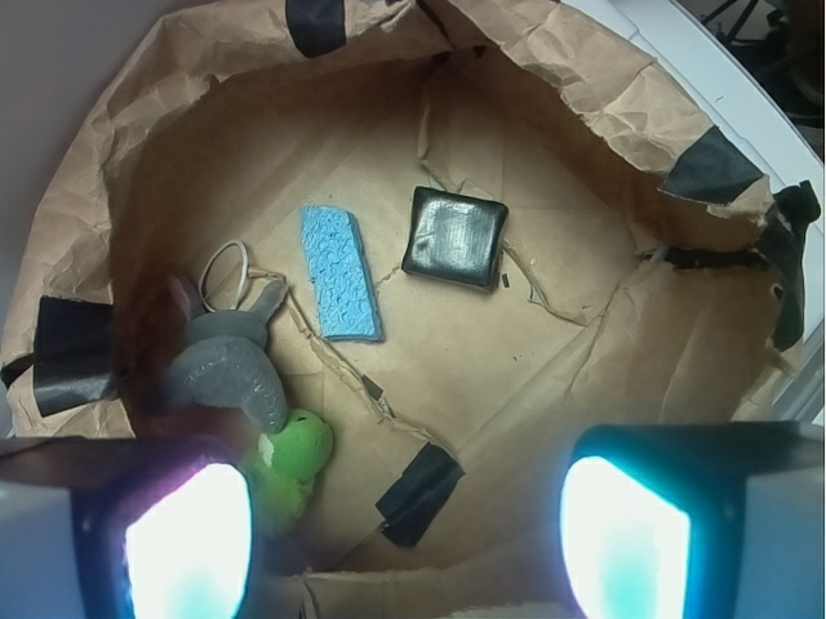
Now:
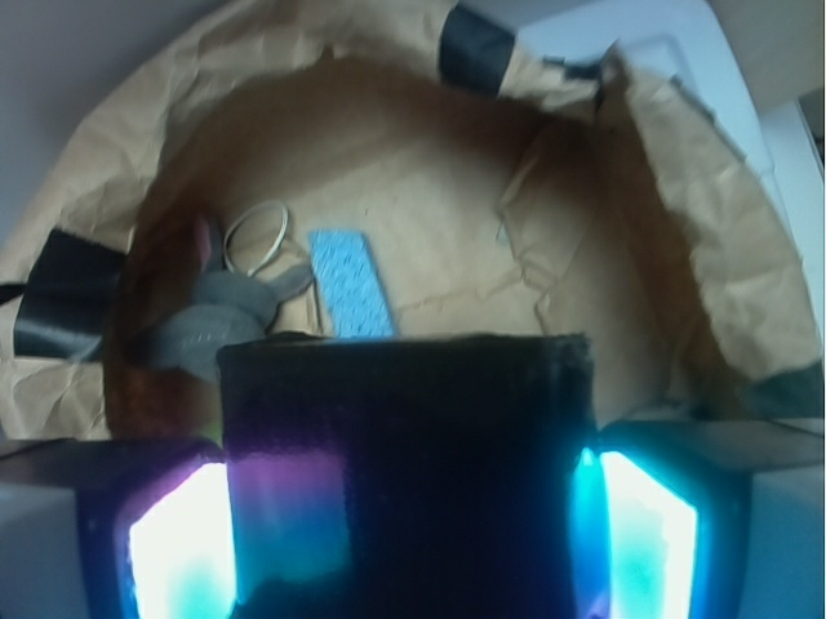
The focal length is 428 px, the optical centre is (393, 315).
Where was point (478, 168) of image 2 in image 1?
[388, 140]
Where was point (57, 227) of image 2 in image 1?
[44, 295]
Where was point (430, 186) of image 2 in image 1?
[355, 172]
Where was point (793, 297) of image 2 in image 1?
[664, 86]
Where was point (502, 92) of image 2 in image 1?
[349, 35]
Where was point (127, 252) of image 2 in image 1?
[111, 303]
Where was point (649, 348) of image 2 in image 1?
[606, 225]
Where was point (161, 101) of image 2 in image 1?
[94, 164]
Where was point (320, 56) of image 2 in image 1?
[209, 86]
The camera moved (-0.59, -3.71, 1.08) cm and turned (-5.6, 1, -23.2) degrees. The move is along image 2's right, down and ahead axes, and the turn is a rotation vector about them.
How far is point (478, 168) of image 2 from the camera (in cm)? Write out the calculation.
Same point in image 1: (388, 140)
Lens distortion: small
Without the rotation = (388, 140) rotated by (5.6, -1, 23.2) degrees = (461, 102)
Parallax in y = 102 - 168 = -66 px
Pixels from centre = 102 - 315 = -213 px
Depth = (focal length × move down - pixels from centre × move ahead) / parallax = (428 × (-3.71) - (-213) × 1.08) / (-66) = (-1587.88 - (-230.04)) / (-66) = -1357.84 / (-66) = 20.6 cm
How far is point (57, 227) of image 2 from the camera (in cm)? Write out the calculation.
Same point in image 1: (44, 295)
Lens distortion: too large to triangulate
Depth by eye ≈ 11.2 cm
